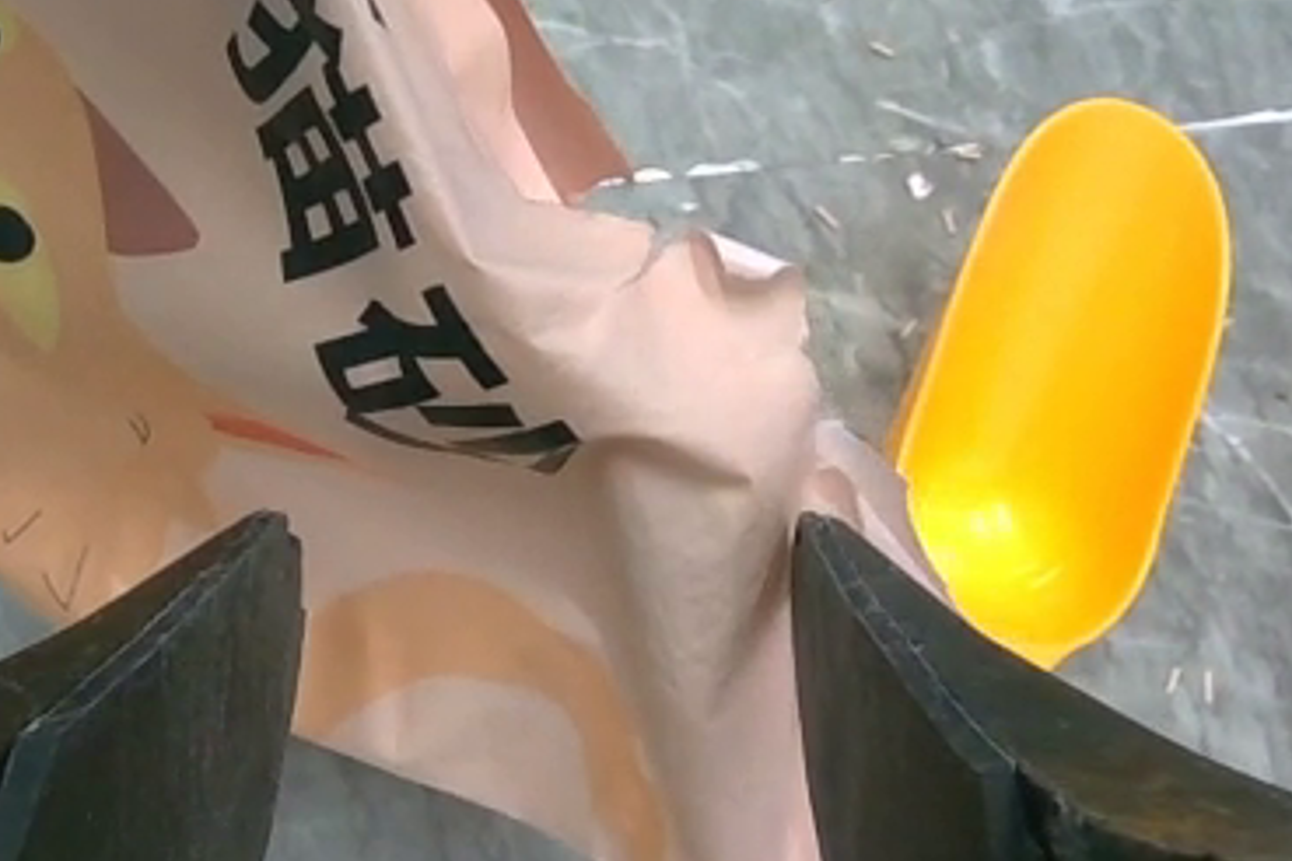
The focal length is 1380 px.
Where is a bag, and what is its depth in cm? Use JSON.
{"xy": [208, 148], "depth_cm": 14.7}
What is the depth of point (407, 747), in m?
0.171
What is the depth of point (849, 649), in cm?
11.5
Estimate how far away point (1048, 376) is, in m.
0.302
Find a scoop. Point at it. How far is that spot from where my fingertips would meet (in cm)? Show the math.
Where the fingertips would meet: pixel (540, 556), depth: about 14.9 cm
Scoop: pixel (1048, 411), depth: about 30.4 cm
Forward = object depth - fingertip depth = 30.4 - 14.9 = 15.5 cm
Right of the fingertips: about 10.7 cm
Down from the fingertips: about -1.3 cm
Total distance = sqrt(forward^2 + right^2 + down^2) = sqrt(15.5^2 + 10.7^2 + (-1.3)^2) = 18.9 cm
